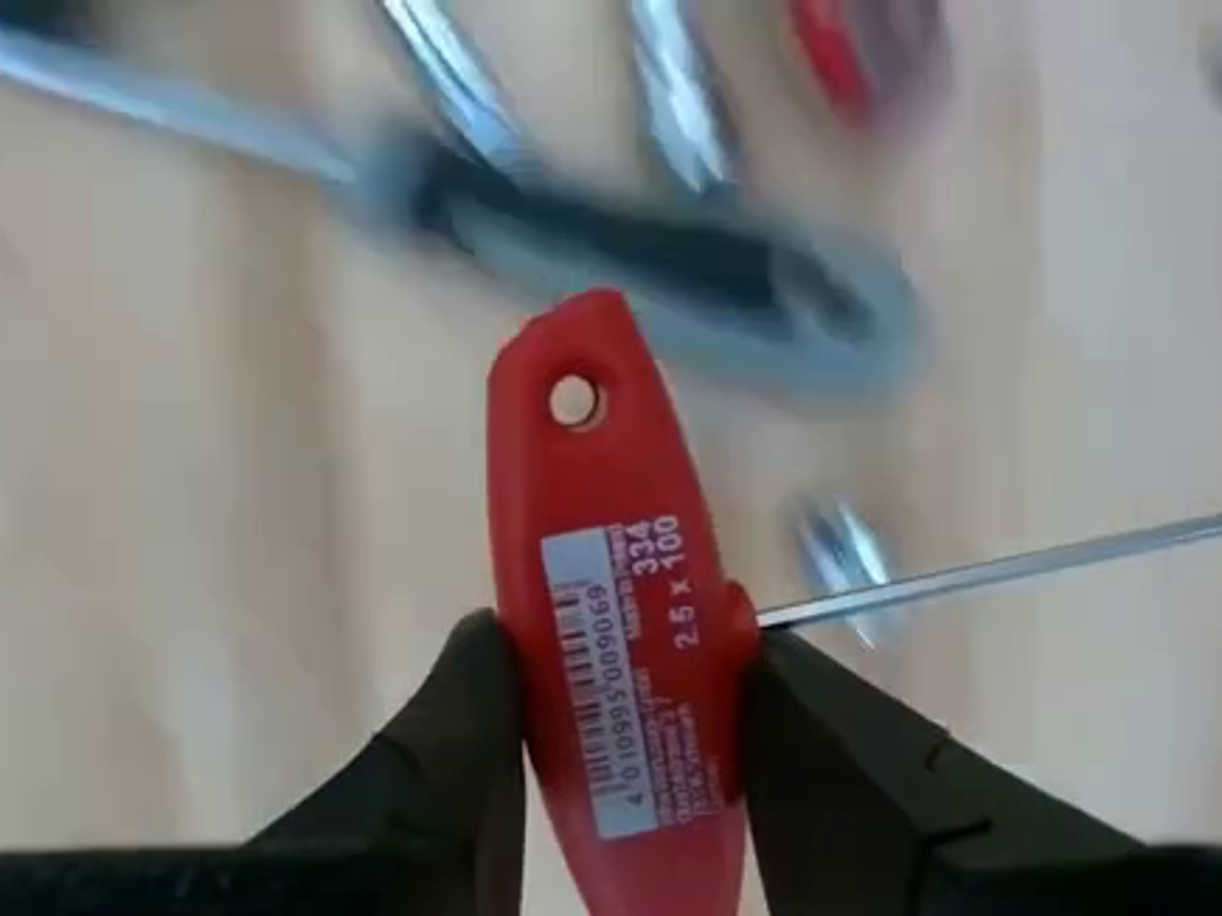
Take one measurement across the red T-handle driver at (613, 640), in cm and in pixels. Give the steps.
True size ≈ 2.5 cm
Edges: (521, 662), (751, 609)
Apparent size = √((751 - 521)² + (662 - 609)²) = 236 px
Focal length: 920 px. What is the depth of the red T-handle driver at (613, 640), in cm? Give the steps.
Depth = focal length × true size / apparent size = 920 × 2.5 / 236 = 9.7 cm
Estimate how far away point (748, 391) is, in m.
0.175
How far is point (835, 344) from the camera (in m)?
0.174
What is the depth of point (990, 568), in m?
0.178
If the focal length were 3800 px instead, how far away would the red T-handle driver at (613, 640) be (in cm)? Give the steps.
Depth = focal length × true size / apparent size = 3800 × 2.5 / 236 = 40.3 cm
